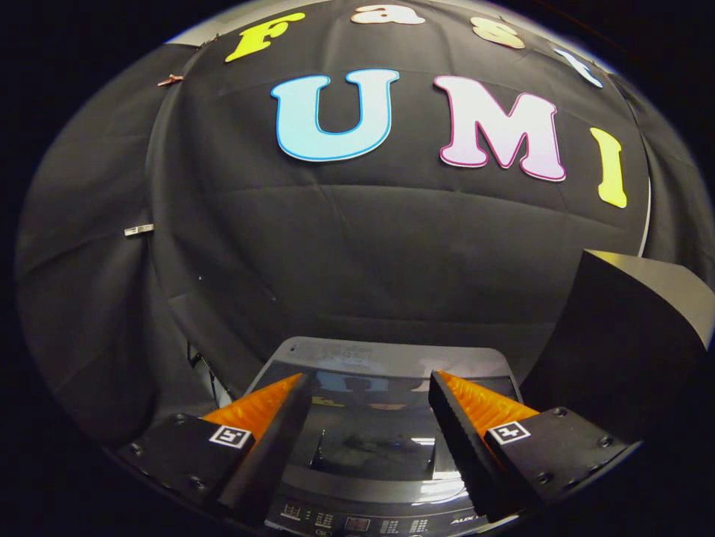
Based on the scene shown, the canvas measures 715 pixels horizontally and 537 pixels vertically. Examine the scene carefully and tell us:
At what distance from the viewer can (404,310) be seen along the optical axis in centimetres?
62.9

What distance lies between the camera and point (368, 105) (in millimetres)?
447

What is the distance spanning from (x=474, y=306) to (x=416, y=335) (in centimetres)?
18.7

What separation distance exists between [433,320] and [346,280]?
265 mm

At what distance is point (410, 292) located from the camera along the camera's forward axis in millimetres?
606

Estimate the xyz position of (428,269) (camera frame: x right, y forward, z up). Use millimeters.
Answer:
(172, 576, -2)

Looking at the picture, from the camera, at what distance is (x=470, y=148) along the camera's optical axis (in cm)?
45.7

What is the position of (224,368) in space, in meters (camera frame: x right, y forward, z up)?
(-0.554, 0.817, -0.457)

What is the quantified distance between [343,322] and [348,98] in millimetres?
677

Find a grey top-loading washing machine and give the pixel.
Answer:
[365, 356]

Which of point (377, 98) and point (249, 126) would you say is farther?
point (249, 126)

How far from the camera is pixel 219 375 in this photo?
822mm

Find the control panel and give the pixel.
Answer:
[365,522]

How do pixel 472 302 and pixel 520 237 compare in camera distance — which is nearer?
pixel 520 237

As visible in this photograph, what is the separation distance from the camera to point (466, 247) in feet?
1.777

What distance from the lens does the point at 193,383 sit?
74.5 centimetres

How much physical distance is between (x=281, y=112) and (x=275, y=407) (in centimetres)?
66.7

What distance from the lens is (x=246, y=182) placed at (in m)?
0.553

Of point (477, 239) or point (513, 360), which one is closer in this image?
point (477, 239)
